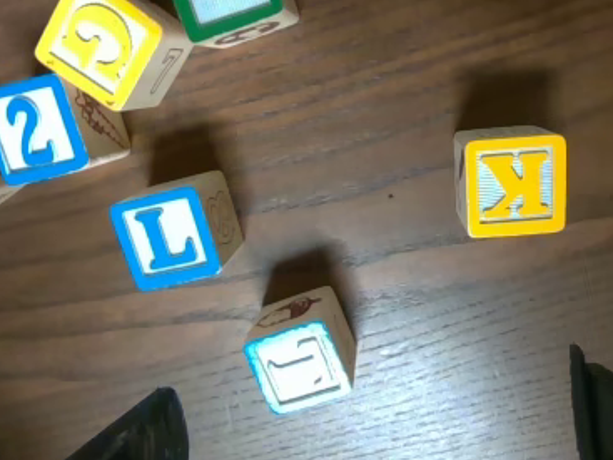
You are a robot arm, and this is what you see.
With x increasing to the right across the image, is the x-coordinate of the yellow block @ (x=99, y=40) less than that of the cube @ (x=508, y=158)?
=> yes
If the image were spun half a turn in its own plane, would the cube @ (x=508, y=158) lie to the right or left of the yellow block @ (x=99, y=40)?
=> left
